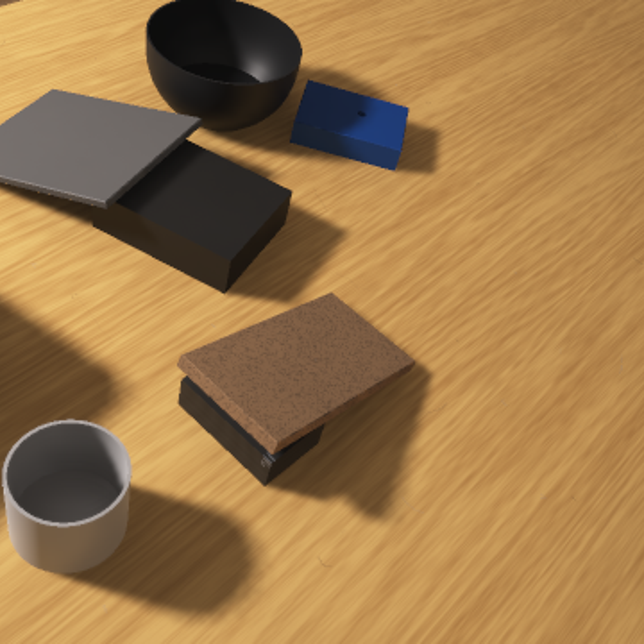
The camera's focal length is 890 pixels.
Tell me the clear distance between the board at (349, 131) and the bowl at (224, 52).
0.3 inches.

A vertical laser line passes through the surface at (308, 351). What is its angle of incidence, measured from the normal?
15°.

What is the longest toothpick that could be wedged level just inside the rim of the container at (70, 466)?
1.5 inches.

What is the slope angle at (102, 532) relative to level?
90°.

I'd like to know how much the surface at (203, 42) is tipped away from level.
66°.

